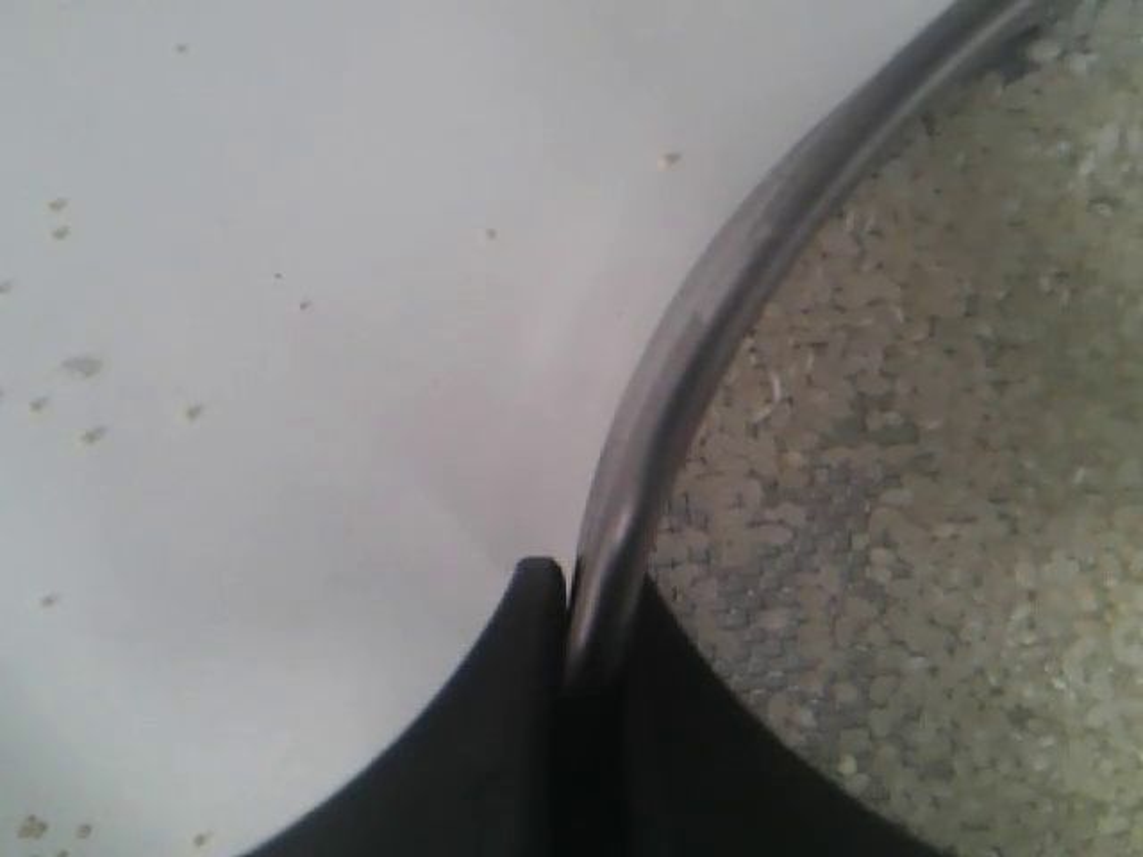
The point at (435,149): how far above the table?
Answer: 0.0 inches
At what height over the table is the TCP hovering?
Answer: 1.1 inches
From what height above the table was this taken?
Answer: 5.8 inches
